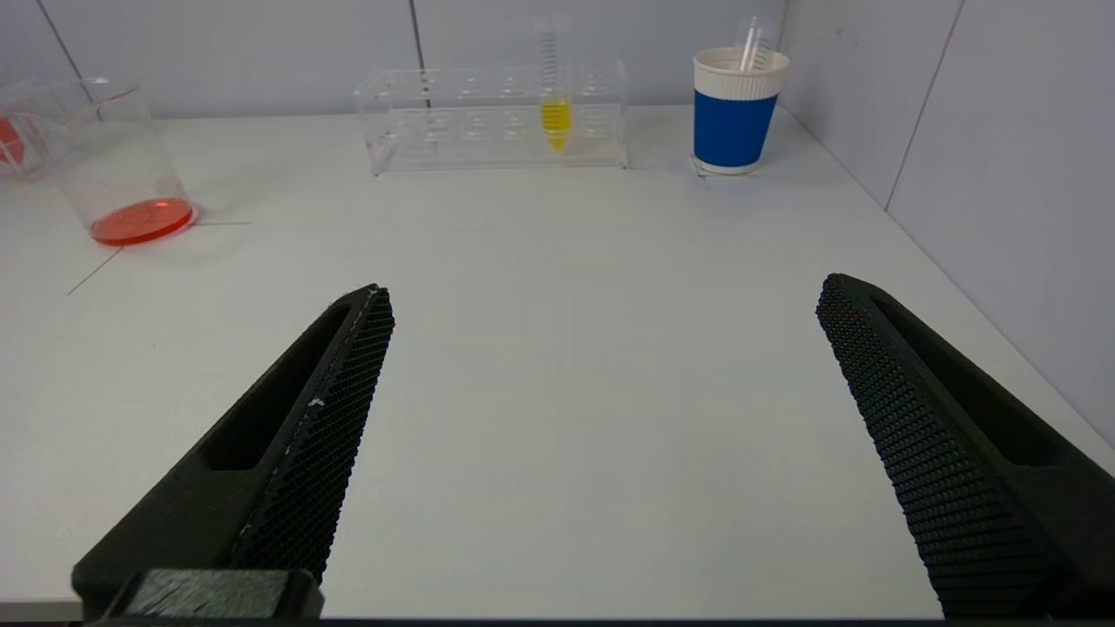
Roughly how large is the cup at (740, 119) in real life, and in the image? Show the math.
Physical size ≈ 8.7 cm
Edges: (740, 173), (741, 71)
Size in the image = √((741 − 740)² + (173 − 71)²) = 102 px
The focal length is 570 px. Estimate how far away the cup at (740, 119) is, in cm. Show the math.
Depth = focal length × physical size ÷ size in the image = 570 × 8.7 ÷ 102 = 48.6 cm
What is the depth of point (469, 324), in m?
0.341
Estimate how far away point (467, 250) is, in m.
0.410
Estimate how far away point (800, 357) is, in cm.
31.0
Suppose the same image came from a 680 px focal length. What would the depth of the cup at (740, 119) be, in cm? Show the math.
Depth = focal length × physical size ÷ size in the image = 680 × 8.7 ÷ 102 = 58.0 cm
